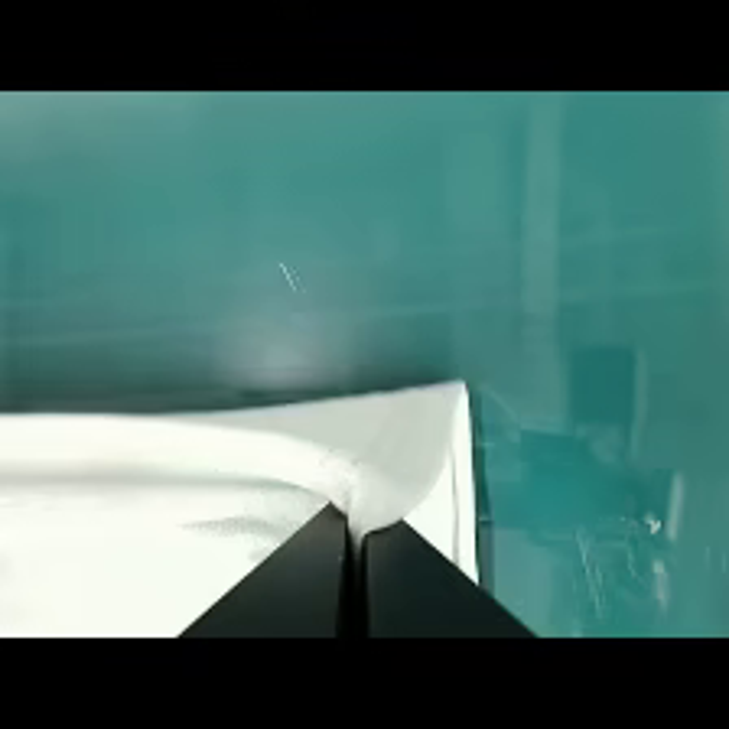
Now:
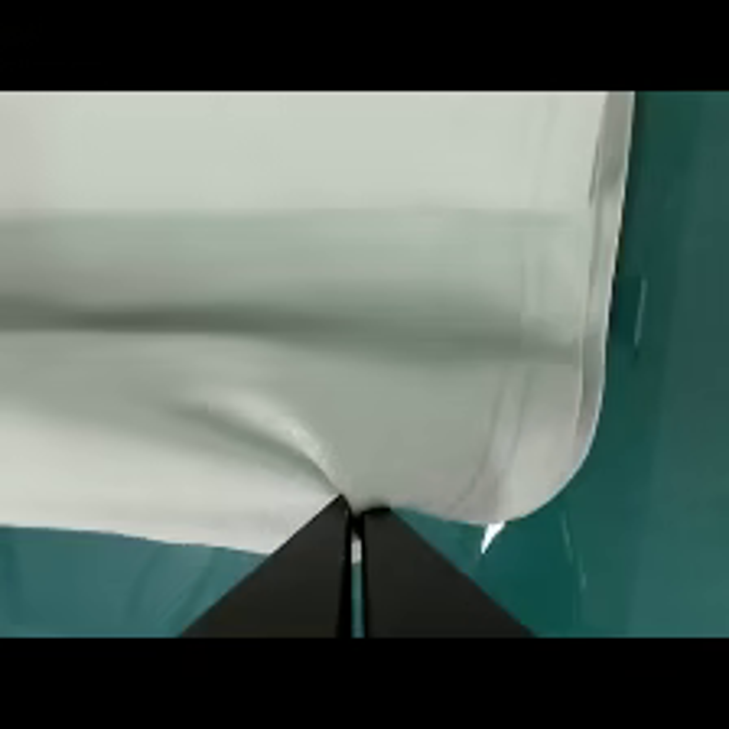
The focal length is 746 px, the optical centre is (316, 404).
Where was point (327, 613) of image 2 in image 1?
on the gripper
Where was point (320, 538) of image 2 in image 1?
on the gripper
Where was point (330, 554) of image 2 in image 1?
on the gripper
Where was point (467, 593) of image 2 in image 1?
on the gripper
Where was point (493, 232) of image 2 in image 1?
out of view
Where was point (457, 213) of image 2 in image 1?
out of view
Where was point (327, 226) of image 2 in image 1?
out of view
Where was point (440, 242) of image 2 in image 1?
out of view
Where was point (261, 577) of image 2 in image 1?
on the gripper
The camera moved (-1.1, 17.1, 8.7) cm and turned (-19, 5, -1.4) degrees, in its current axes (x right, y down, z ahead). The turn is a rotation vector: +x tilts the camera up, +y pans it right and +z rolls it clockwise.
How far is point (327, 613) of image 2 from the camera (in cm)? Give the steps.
In image 1: it moves with the camera, so can't triangulate
Estimated depth ≈ 11.7 cm
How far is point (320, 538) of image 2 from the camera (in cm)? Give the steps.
In image 1: it moves with the camera, so can't triangulate
Estimated depth ≈ 14.1 cm
